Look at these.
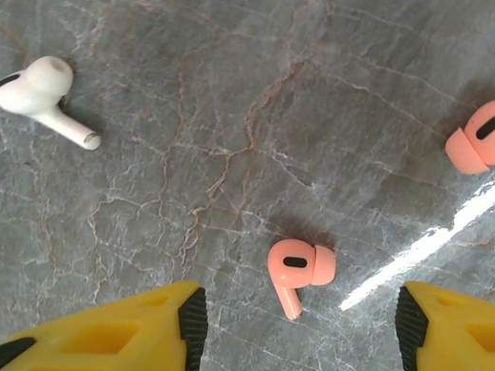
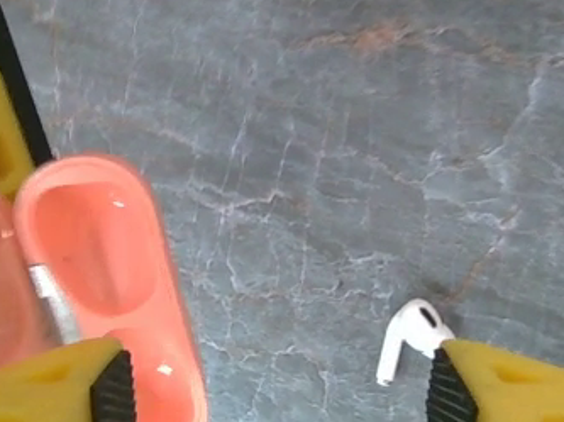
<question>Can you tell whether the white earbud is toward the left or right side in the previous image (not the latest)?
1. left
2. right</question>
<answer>1. left</answer>
